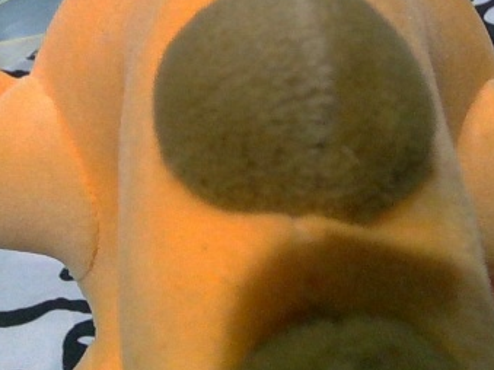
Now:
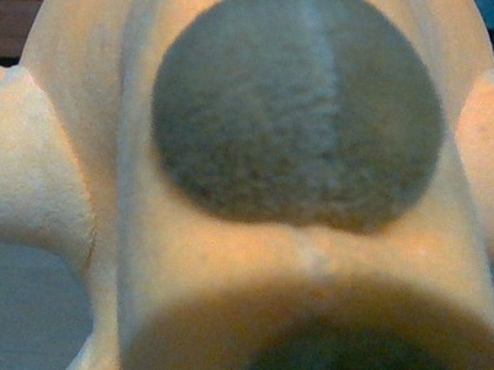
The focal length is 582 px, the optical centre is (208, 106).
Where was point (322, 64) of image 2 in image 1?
moved
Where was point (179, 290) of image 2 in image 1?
moved
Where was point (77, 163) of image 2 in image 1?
moved
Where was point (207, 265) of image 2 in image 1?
moved
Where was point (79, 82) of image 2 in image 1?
moved
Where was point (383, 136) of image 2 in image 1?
moved
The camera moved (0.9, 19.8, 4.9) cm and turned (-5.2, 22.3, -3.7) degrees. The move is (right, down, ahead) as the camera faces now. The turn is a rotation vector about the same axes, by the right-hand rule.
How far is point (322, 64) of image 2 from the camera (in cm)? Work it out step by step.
Same point in image 1: it moved, so can't triangulate
Estimated depth ≈ 5.3 cm
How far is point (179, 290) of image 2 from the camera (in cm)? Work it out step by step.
Same point in image 1: it moved, so can't triangulate
Estimated depth ≈ 5.4 cm
